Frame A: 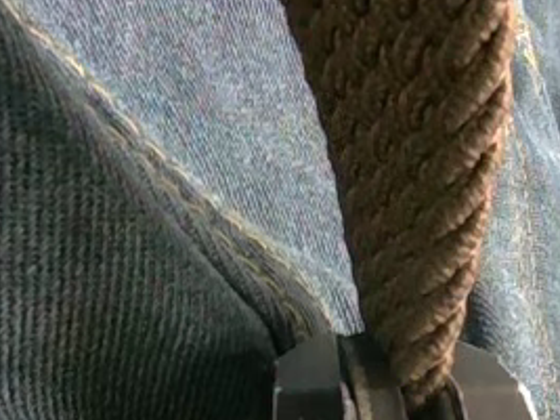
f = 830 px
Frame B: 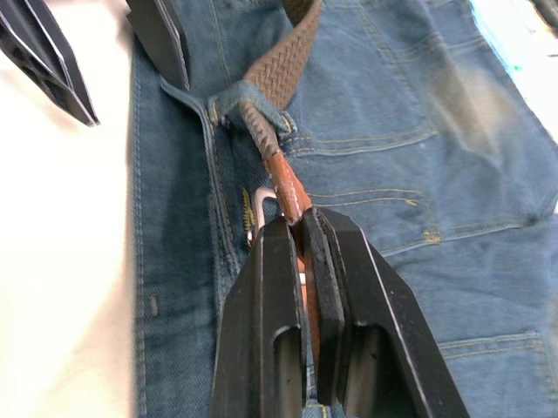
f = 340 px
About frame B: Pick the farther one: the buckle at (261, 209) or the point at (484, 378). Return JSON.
{"answer": "point at (484, 378)"}
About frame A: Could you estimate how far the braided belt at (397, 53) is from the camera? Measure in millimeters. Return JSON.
{"answer_mm": 69}
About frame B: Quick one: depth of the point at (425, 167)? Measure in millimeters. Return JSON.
{"answer_mm": 285}
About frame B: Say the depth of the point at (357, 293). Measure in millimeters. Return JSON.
{"answer_mm": 63}
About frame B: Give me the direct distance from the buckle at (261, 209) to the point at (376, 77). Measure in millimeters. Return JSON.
{"answer_mm": 205}
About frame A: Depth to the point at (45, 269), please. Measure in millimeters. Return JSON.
{"answer_mm": 85}
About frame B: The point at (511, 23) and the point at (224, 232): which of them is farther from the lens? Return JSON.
{"answer": "point at (511, 23)"}
